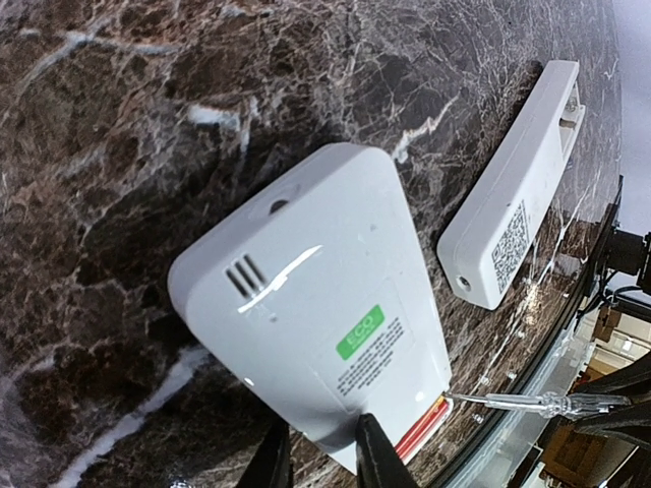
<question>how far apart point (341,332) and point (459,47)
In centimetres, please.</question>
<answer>10.5</answer>
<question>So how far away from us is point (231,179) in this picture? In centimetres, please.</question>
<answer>7.1</answer>
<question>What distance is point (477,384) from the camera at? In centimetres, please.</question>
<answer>19.3</answer>
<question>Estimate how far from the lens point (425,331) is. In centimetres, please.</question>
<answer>9.7</answer>
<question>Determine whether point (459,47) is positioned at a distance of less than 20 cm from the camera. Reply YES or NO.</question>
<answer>YES</answer>
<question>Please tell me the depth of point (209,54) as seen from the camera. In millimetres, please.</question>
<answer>61</answer>
